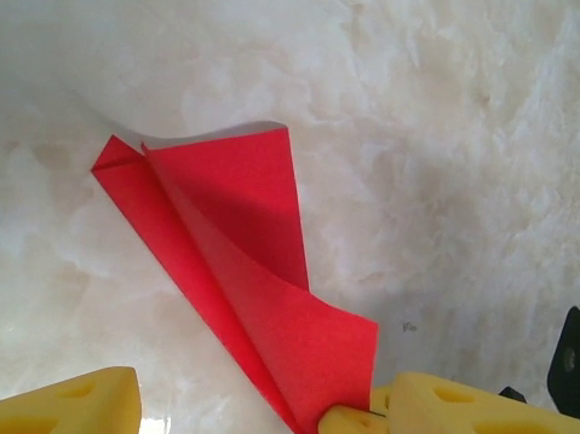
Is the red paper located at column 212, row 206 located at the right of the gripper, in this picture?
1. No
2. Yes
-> 1
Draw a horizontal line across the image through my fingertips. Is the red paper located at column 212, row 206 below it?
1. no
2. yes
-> 1
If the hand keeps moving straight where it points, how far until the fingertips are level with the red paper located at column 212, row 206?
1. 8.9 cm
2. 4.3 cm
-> 1
